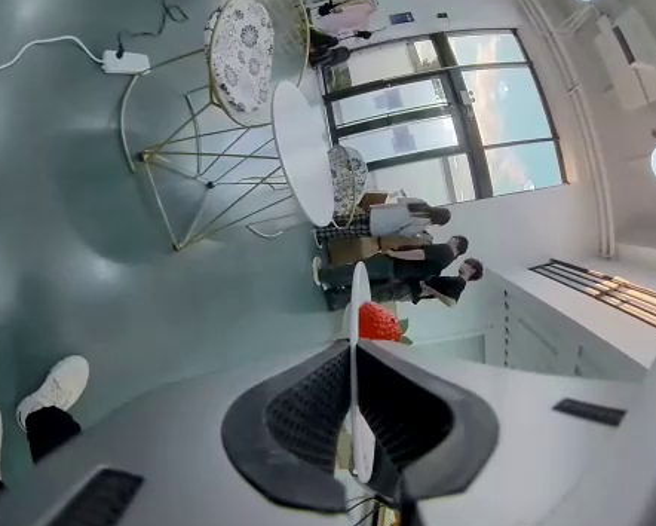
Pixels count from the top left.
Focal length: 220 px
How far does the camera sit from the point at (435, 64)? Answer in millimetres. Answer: 2977 mm.
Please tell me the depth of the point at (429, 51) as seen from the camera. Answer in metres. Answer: 2.932 m.
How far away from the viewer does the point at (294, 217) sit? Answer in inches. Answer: 81.3 in.
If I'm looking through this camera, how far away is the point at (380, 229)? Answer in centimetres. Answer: 230.3 cm.
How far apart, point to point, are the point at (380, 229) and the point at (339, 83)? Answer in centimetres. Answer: 338.8 cm.
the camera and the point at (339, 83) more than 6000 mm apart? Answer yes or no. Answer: No.
